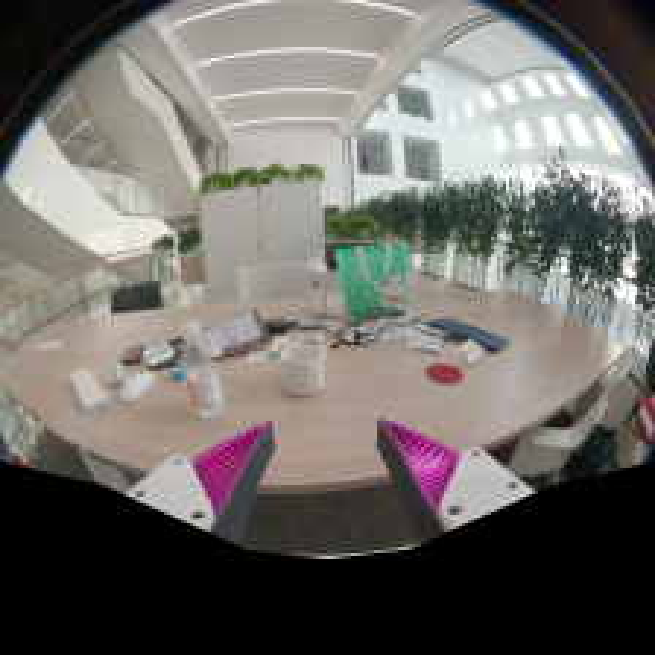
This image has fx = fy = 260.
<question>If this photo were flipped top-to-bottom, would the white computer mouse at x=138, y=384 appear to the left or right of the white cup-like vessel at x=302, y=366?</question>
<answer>left</answer>
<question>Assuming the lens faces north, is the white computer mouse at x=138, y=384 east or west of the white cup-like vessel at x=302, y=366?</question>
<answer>west</answer>
